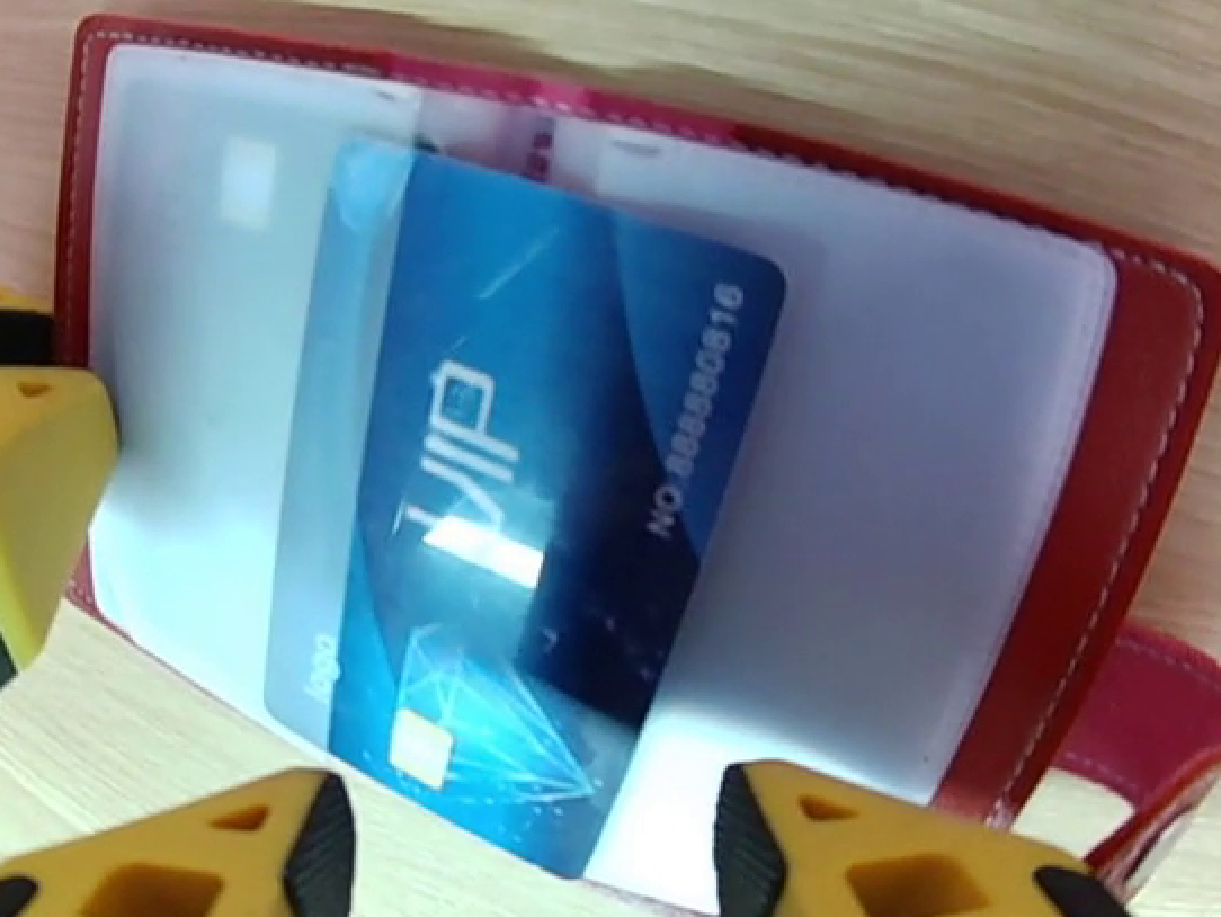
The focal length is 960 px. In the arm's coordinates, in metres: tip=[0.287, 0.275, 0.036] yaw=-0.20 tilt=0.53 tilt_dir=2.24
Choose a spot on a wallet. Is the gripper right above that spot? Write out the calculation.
Wallet: pixel (956, 451)
Where the gripper would land: (600, 731)
Offset right in the picture ≈ 0.036 m
Offset up in the picture ≈ 0.037 m
Picture right, in the arm's axes = (cos(yaw), sin(yaw)) = (cos(-0.20), sin(-0.20)) = (0.980, -0.199)
Picture up, in the arm's axes = (-sin(yaw), cos(yaw)) = (0.199, 0.980)
Move = offset right × picture right + offset up × picture up = 0.036 × (0.980, -0.199) + 0.037 × (0.199, 0.980) = (0.043, 0.029) m
New position = tip + move = (0.287, 0.275) + (0.043, 0.029) = (0.330, 0.304) m
Distance to move = √(0.043² + 0.029²) = 0.052 m
Lined up (within 0.02 m)? 0.052 ≥ 0.02, so no
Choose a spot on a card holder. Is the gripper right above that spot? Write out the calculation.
Card holder: pixel (994, 366)
Where the gripper would land: (600, 731)
Offset right in the picture ≈ 0.040 m
Offset up in the picture ≈ 0.046 m
Picture right, in the arm's axes = (cos(yaw), sin(yaw)) = (cos(-0.20), sin(-0.20)) = (0.980, -0.199)
Picture up, in the arm's axes = (-sin(yaw), cos(yaw)) = (0.199, 0.980)
Move = offset right × picture right + offset up × picture up = 0.040 × (0.980, -0.199) + 0.046 × (0.199, 0.980) = (0.048, 0.037) m
New position = tip + move = (0.287, 0.275) + (0.048, 0.037) = (0.335, 0.312) m
Distance to move = √(0.048² + 0.037²) = 0.061 m
Lined up (within 0.02 m)? 0.061 ≥ 0.02, so no
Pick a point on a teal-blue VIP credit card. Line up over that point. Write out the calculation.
Teal-blue VIP credit card: pixel (532, 375)
Where the gripper would land: (600, 731)
Offset right in the picture ≈ -0.009 m
Offset up in the picture ≈ 0.042 m
Picture right, in the arm's axes = (cos(yaw), sin(yaw)) = (cos(-0.20), sin(-0.20)) = (0.980, -0.199)
Picture up, in the arm's axes = (-sin(yaw), cos(yaw)) = (0.199, 0.980)
Move = offset right × picture right + offset up × picture up = -0.009 × (0.980, -0.199) + 0.042 × (0.199, 0.980) = (0.000, 0.043) m
New position = tip + move = (0.287, 0.275) + (0.000, 0.043) = (0.287, 0.318) m
Distance to move = √(0.000² + 0.043²) = 0.043 m
Lined up to begin with (within 0.02 m)? 0.043 ≥ 0.02, so no
